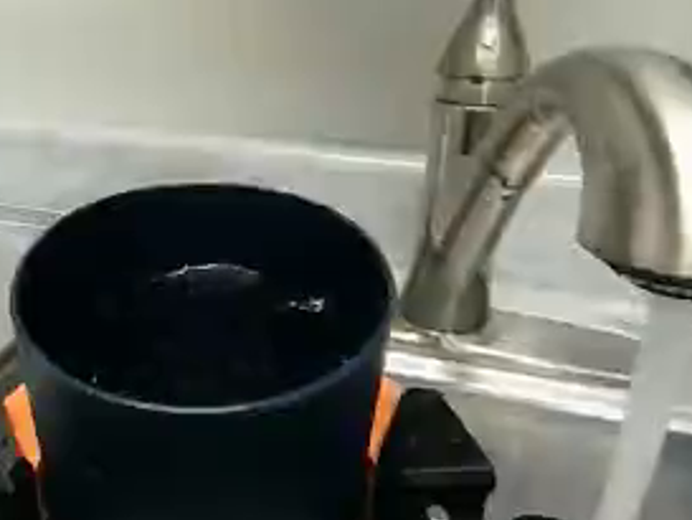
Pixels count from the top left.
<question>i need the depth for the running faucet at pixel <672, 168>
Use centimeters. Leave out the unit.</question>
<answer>18.0</answer>
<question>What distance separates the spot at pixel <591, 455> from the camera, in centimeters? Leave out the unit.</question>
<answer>40.2</answer>
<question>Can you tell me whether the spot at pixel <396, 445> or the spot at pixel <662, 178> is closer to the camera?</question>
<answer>spot at pixel <396, 445></answer>
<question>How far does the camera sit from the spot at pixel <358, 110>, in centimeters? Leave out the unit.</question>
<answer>48.6</answer>
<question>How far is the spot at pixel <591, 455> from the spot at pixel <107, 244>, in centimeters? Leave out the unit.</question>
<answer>35.3</answer>
